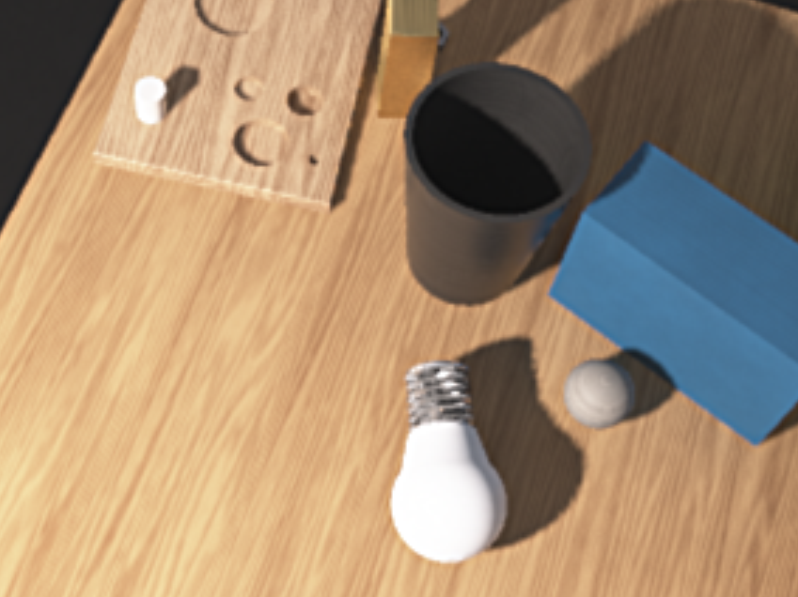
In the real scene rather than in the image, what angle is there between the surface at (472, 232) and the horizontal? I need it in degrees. 84
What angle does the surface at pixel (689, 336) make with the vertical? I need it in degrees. 0
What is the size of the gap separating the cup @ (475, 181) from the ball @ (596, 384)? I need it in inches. 1.7
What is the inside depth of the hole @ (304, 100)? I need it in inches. 0.3
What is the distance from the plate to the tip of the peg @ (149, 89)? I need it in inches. 0.7
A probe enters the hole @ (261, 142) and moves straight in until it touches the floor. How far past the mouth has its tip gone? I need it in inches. 0.2
